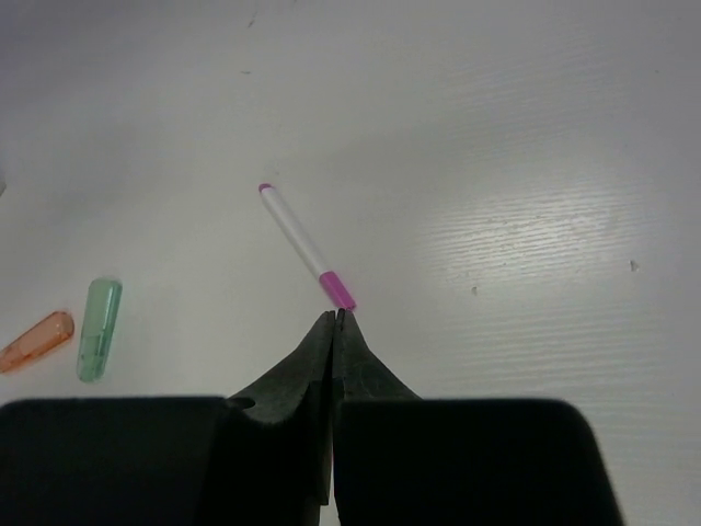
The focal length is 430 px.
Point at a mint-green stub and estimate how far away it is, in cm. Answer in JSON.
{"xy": [99, 327], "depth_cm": 35.1}
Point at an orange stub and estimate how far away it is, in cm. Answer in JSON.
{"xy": [35, 341], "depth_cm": 36.7}
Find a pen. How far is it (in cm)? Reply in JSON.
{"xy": [307, 247], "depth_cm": 31.4}
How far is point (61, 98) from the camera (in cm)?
45.1
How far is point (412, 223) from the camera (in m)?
0.30
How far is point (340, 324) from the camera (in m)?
0.13
